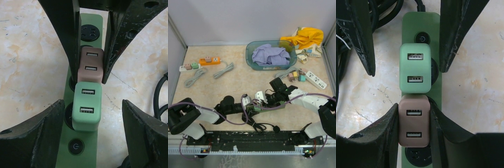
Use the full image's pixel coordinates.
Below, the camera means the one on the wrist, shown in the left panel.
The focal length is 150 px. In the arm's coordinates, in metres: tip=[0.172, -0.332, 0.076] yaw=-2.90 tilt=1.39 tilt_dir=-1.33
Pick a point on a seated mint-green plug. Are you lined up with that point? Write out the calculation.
Seated mint-green plug: at (86, 105)
Going straight down, the gripper lands at: (92, 103)
Gap right in the image: about -0.006 m
Gap up in the image: about -0.007 m
Image right, in the arm's axes = (cos(yaw), sin(yaw)) = (cos(-2.90), sin(-2.90)) = (-0.971, -0.239)
Image up, in the arm's axes = (-sin(yaw), cos(yaw)) = (0.239, -0.971)
Move = gap right * image right + gap up * image up = -0.006 * (-0.971, -0.239) + (-0.007) * (0.239, -0.971) = (0.004, 0.008) m
Goal = tip + move = (0.172, -0.332) + (0.004, 0.008) = (0.176, -0.324) m
Distance to move = sqrt(0.004^2 + 0.008^2) = 0.009 m
Lined up (within 0.02 m)? 0.009 < 0.02, so yes
